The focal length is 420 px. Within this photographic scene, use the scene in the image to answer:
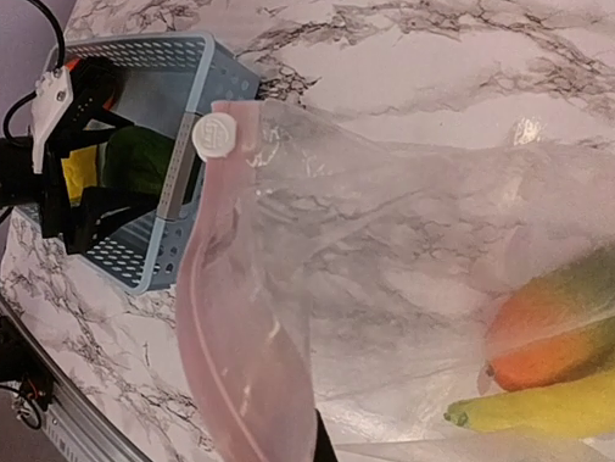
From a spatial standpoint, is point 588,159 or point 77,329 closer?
point 588,159

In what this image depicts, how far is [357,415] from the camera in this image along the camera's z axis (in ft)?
0.979

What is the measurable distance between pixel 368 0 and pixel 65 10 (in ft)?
2.009

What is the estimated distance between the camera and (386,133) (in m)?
0.305

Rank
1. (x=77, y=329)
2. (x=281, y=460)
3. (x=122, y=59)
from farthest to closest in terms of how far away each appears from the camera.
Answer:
(x=77, y=329), (x=122, y=59), (x=281, y=460)

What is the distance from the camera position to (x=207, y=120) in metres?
0.130

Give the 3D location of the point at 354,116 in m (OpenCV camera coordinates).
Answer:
(0.037, -0.089, 0.317)

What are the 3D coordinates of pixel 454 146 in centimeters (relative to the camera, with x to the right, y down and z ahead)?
(10.4, -5.8, 28.1)

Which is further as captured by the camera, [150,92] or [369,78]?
[150,92]

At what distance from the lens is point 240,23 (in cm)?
37.9

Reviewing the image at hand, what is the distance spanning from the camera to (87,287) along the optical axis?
464 millimetres

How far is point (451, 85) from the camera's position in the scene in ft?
0.930

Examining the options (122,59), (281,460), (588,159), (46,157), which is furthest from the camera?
(122,59)

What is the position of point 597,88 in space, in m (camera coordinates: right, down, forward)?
(0.203, -0.096, 0.233)

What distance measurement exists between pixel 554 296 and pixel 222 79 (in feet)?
0.934

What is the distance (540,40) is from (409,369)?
10.12 inches

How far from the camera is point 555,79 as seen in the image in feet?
0.812

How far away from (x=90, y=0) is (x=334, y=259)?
1.868 feet

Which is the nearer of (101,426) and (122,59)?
(122,59)

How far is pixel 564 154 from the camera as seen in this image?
24.4 cm

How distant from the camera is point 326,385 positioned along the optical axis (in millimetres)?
305

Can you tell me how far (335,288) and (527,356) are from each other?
14.6 cm

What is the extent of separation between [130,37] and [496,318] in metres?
0.378
